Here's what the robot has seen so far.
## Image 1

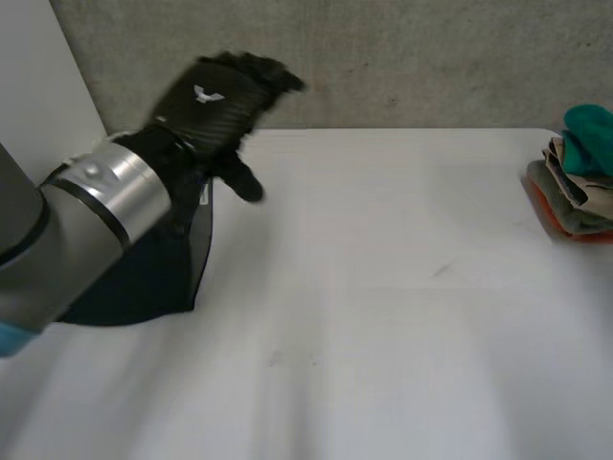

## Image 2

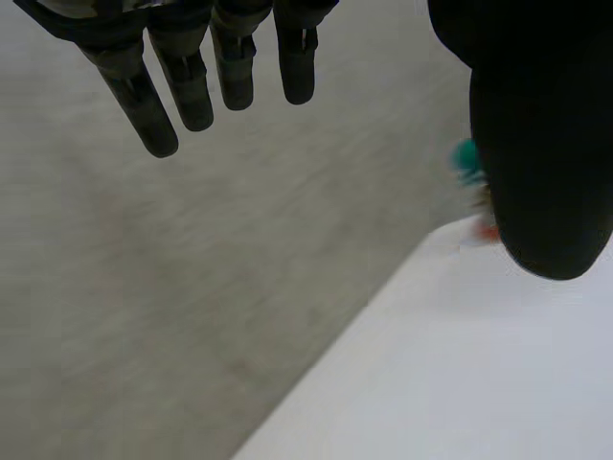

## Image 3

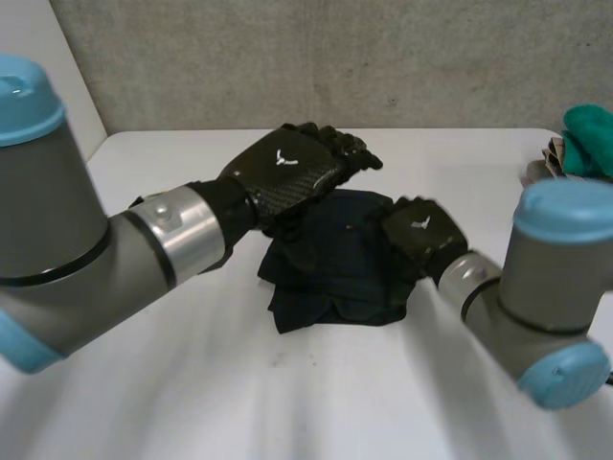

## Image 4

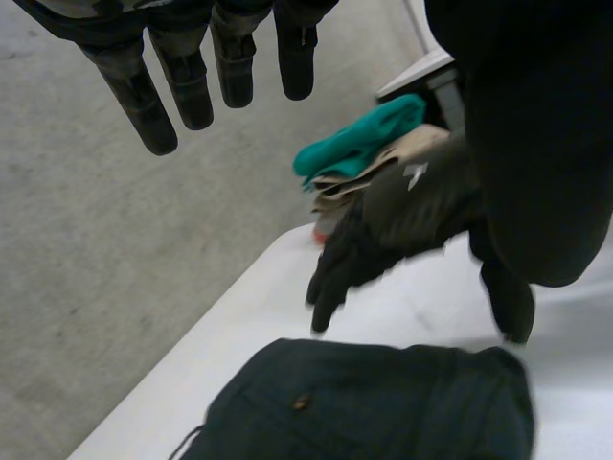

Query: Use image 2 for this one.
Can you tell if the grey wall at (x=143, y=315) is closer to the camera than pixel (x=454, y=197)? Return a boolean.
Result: True
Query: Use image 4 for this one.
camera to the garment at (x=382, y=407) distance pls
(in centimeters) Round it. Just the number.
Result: 30
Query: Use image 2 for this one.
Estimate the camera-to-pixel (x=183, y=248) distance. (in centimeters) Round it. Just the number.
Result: 66
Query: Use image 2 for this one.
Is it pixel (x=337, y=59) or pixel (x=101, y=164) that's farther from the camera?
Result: pixel (x=337, y=59)
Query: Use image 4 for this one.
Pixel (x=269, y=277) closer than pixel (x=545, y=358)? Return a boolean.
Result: False
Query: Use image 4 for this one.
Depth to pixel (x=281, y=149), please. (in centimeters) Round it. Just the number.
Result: 111
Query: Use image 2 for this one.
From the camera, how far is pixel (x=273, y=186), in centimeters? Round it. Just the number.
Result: 78
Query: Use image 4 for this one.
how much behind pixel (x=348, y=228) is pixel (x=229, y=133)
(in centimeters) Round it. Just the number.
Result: 69
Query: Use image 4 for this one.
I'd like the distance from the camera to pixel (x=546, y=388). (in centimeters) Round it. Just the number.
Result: 28
